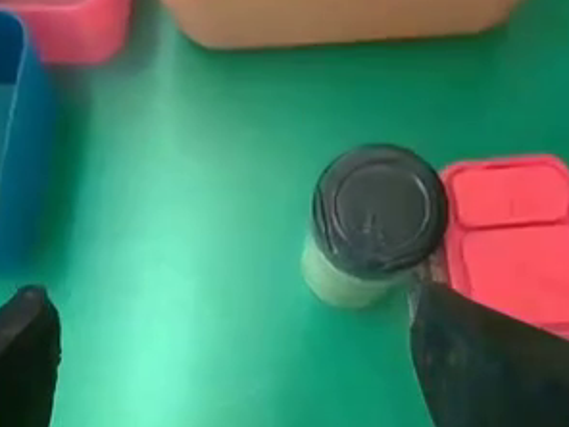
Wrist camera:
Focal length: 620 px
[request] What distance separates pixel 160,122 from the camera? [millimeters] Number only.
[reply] 340
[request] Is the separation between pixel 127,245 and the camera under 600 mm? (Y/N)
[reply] Y.
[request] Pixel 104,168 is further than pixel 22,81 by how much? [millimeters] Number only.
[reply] 60
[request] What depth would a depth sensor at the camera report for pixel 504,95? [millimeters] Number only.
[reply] 349
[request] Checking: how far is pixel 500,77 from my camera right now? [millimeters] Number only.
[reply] 351
